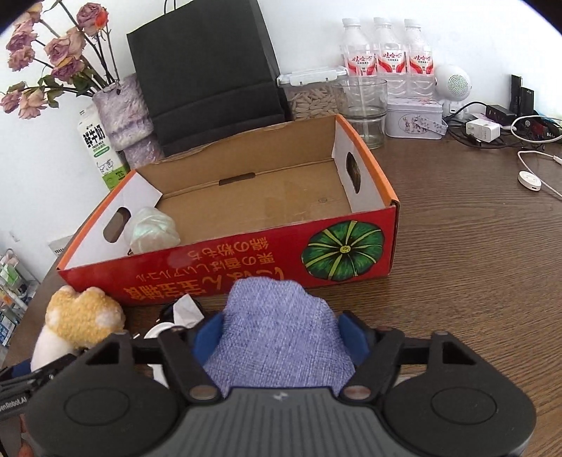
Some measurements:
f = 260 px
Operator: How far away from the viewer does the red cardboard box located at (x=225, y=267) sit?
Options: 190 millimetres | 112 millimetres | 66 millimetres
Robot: 190 millimetres
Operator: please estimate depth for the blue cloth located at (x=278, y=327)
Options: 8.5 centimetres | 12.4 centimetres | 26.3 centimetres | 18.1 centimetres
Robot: 12.4 centimetres
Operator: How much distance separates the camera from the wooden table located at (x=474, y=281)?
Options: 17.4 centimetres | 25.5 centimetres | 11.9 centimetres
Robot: 17.4 centimetres
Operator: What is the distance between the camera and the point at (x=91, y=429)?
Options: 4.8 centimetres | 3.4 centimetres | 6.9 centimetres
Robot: 3.4 centimetres
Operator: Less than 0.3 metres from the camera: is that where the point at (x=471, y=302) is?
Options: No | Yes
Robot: Yes
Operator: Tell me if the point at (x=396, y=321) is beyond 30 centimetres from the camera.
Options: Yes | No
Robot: No
